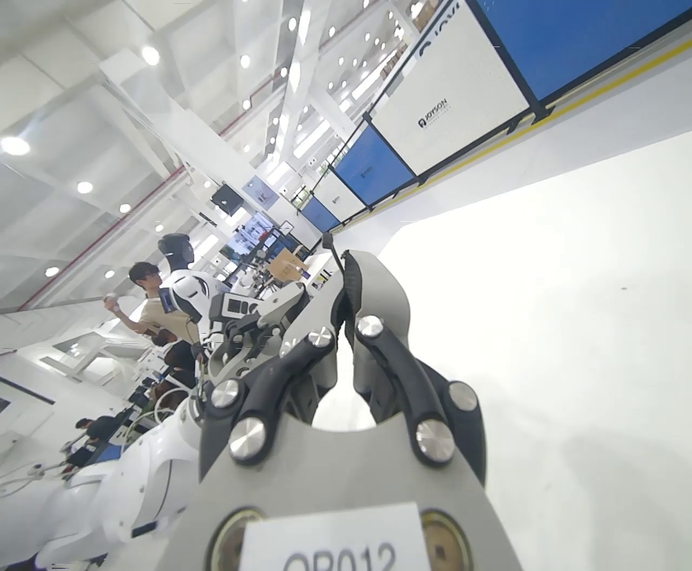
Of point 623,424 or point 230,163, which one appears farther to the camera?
point 230,163

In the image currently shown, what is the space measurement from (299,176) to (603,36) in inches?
209.13

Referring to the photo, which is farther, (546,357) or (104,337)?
(104,337)

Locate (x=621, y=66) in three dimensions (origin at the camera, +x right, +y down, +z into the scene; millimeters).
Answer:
(1678, -1282, 1480)

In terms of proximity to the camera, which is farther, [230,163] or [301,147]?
[301,147]

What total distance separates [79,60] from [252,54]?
8.238 feet

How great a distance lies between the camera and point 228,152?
12.413ft

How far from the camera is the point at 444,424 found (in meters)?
0.06

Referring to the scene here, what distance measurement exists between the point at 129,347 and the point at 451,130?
7.03m

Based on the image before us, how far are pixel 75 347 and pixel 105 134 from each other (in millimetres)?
4369

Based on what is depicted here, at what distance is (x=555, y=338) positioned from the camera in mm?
233

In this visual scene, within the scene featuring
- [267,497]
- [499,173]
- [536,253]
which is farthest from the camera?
[499,173]

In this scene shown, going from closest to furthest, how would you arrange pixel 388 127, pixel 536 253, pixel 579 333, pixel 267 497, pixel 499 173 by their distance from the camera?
pixel 267 497, pixel 579 333, pixel 536 253, pixel 499 173, pixel 388 127

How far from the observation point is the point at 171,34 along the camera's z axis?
3.24 m

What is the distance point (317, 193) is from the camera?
4453 millimetres

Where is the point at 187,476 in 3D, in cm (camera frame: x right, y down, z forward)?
(-15.7, 19.6, 23.0)

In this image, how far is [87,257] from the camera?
15.306ft

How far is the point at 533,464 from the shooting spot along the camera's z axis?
18.5cm

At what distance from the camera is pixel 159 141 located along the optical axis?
412.7cm

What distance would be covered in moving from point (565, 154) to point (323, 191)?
343.4cm

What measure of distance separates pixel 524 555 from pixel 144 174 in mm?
6227

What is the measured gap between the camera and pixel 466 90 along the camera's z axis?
204.5 centimetres

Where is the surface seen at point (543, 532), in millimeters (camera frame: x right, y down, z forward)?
(127, 171, 158)
